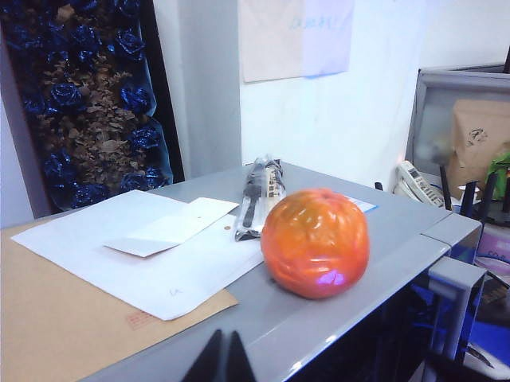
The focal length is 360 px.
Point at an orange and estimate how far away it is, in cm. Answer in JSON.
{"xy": [315, 243], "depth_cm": 23.1}
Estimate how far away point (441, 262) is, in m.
0.325
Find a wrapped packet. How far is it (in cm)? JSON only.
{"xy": [259, 195], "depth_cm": 42.5}
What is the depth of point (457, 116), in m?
1.016
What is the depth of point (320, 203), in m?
0.243
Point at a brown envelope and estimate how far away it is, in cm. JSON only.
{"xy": [64, 319], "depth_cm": 23.9}
